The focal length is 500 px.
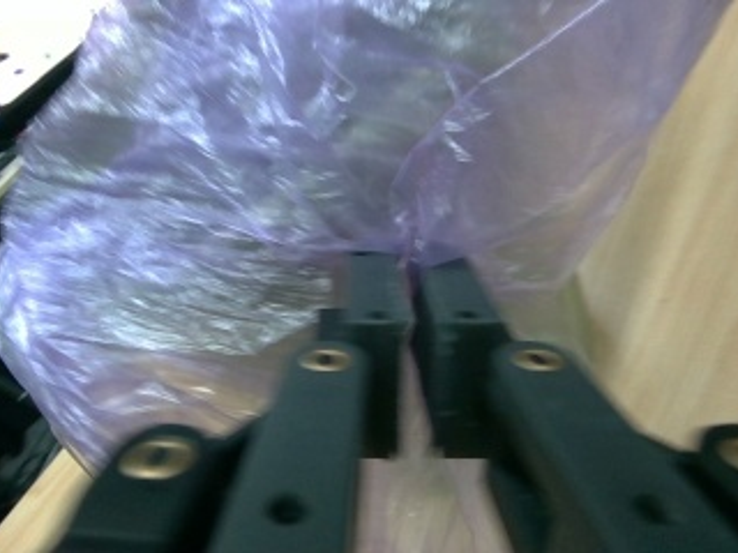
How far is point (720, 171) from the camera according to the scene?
0.966ft

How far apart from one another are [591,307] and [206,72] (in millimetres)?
235

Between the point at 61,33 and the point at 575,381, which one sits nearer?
the point at 575,381

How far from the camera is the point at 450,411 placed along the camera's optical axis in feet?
0.271

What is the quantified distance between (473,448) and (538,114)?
0.260 feet

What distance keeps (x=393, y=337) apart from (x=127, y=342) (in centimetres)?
7.4

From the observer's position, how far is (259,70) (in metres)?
0.126

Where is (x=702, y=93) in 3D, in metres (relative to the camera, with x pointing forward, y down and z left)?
(0.343, -0.126, -0.228)

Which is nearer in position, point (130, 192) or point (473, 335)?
point (473, 335)

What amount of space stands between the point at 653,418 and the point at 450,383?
19.2 centimetres

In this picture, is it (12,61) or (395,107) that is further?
(12,61)

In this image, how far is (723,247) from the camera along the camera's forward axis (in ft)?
0.862

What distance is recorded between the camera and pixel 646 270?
0.907 feet

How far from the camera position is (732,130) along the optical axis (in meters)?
0.310

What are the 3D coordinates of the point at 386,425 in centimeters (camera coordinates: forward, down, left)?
(8.3, 2.5, -0.3)

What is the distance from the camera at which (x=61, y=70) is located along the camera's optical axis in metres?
1.720

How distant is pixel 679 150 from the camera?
0.321m

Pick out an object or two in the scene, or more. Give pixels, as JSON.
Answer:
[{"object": "film", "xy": [407, 247]}]
